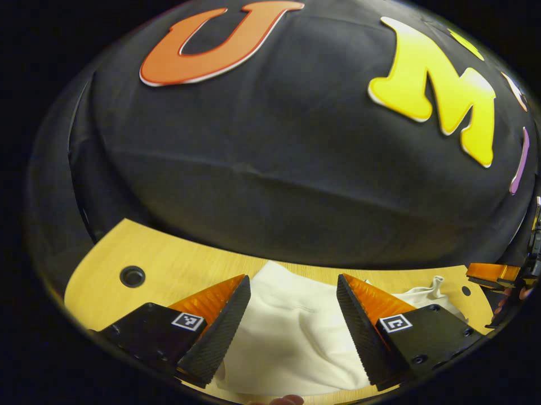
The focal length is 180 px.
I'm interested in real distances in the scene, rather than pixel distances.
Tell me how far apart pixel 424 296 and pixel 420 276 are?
79 millimetres

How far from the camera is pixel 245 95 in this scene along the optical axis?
8.23 inches

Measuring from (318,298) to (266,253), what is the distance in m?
0.14

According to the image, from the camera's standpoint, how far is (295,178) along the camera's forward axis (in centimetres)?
26.0

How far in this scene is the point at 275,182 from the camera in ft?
0.88

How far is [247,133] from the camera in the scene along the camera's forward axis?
9.24 inches

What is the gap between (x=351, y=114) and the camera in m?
0.20

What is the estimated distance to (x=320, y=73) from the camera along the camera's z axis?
18.1cm

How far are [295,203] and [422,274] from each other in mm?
427

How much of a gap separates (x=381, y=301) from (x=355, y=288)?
24 millimetres

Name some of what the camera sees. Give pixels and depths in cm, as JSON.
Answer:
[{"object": "white garment", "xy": [290, 332], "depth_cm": 20.8}, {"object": "wooden table", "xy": [182, 261], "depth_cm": 28.6}]

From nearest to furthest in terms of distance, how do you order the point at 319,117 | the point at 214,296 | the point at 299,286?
1. the point at 214,296
2. the point at 319,117
3. the point at 299,286

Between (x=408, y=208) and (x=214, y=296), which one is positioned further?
(x=408, y=208)

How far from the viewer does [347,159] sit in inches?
9.42

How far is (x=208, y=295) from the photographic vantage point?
0.326 feet

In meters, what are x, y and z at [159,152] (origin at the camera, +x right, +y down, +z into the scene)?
(-0.201, -0.100, 0.266)

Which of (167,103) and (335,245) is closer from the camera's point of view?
(167,103)

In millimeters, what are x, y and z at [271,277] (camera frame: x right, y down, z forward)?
(-2, 157, 306)
